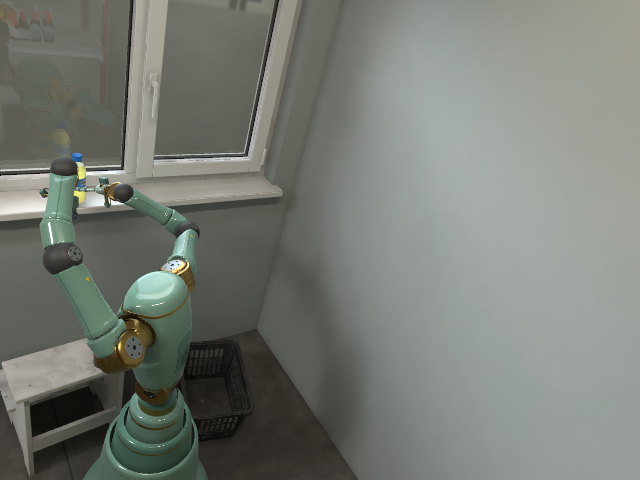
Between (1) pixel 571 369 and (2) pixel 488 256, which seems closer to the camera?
(1) pixel 571 369

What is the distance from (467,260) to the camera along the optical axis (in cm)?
167.9

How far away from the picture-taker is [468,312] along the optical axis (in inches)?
67.05

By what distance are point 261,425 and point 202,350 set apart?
1.779 ft

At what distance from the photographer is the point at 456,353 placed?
5.800ft

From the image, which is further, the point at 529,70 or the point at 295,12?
the point at 295,12

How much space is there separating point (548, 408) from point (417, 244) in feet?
2.22

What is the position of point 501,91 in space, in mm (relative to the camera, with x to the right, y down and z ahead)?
(538, -440, 1502)

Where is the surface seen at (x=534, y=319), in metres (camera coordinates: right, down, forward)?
(0.639, 0.237, 1.509)

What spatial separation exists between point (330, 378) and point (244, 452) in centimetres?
51.0

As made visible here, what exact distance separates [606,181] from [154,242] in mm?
1710

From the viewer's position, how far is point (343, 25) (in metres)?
2.02

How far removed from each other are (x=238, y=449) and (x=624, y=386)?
1.63m

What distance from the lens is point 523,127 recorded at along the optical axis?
146.0 cm

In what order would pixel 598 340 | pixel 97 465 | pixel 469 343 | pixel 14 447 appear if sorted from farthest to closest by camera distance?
1. pixel 14 447
2. pixel 97 465
3. pixel 469 343
4. pixel 598 340

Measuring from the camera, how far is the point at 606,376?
1.36 m

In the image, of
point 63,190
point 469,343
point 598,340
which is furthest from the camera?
point 469,343

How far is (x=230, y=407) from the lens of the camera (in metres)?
2.47

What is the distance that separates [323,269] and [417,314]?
0.59 m

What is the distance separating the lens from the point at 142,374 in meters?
1.43

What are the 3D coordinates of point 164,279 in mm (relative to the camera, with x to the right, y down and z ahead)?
(-430, 109, 1399)

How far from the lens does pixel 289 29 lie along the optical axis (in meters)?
2.02

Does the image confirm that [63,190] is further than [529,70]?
No
